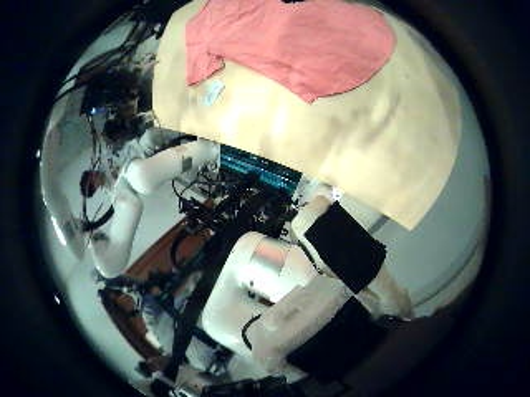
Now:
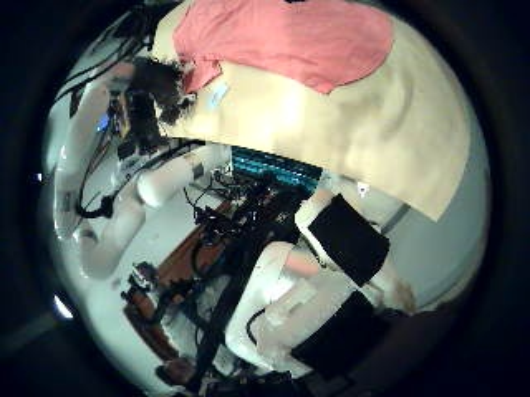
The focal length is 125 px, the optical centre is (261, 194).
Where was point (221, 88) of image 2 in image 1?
[218, 86]
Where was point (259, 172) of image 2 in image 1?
[244, 172]
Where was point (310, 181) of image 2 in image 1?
[290, 184]
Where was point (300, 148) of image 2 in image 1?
[282, 152]
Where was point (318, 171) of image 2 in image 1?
[298, 175]
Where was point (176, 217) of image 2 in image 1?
[159, 210]
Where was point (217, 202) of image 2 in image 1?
[201, 197]
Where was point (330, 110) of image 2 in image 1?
[311, 118]
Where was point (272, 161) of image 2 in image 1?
[257, 162]
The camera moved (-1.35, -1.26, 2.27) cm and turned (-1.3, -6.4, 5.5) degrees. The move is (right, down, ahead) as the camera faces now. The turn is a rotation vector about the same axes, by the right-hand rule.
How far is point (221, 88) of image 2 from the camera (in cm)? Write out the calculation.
In image 1: (218, 86)
Lens distortion: too large to triangulate
Estimated depth ~ 27.1 cm
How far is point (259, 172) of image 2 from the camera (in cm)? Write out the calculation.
In image 1: (244, 172)
Lens distortion: small
With the camera's turn undone = (244, 172) rotated by (1.3, 6.4, -5.5) degrees = (256, 170)
Shift in x = 256 - 259 = -3 px, too small to triangulate
Estimated depth ~ 45.4 cm
